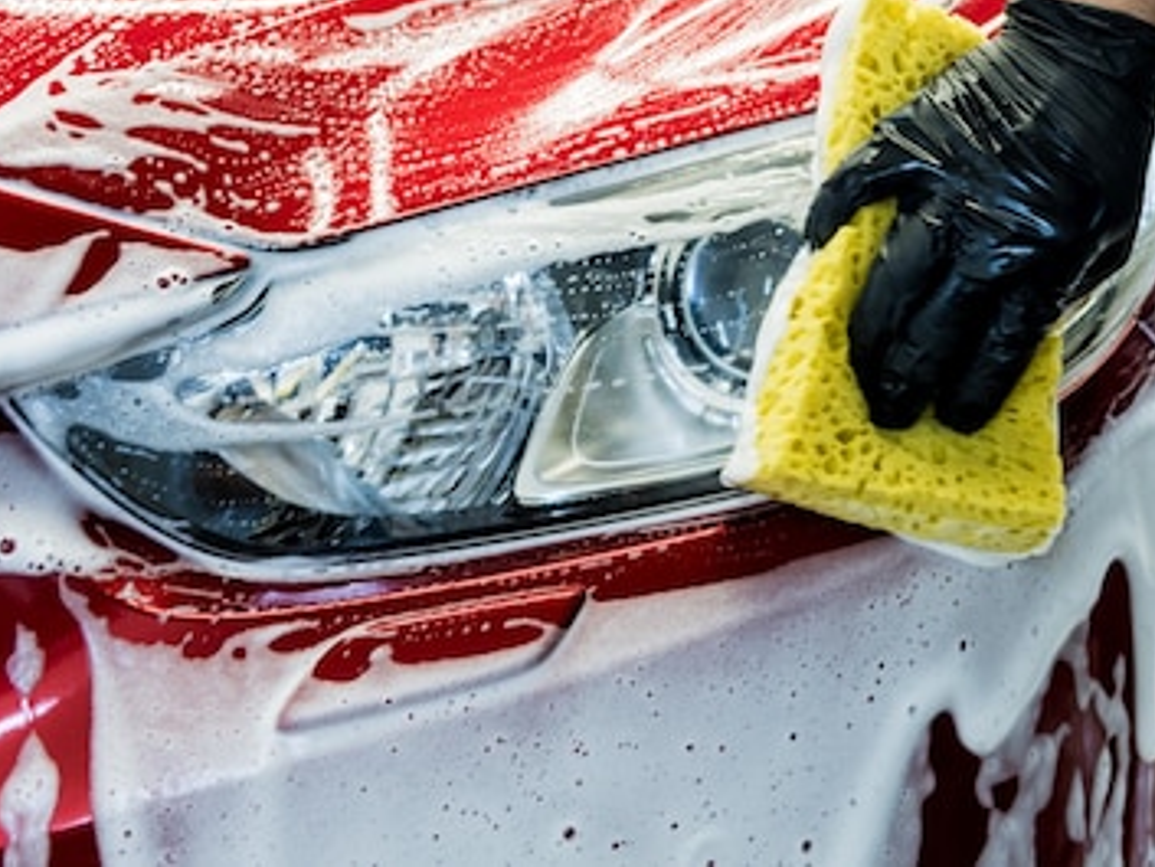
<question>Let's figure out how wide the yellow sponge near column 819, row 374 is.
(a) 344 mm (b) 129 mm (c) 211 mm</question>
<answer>(b) 129 mm</answer>
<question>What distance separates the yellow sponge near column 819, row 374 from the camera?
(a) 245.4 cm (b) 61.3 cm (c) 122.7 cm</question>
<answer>(c) 122.7 cm</answer>
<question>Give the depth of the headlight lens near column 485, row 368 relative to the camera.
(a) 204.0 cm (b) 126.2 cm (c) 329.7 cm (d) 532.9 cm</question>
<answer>(b) 126.2 cm</answer>
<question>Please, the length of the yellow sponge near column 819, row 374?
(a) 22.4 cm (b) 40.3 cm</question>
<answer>(a) 22.4 cm</answer>
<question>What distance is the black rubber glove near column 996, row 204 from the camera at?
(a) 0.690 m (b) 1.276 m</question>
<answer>(b) 1.276 m</answer>
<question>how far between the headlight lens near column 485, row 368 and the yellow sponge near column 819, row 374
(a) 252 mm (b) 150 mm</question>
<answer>(b) 150 mm</answer>
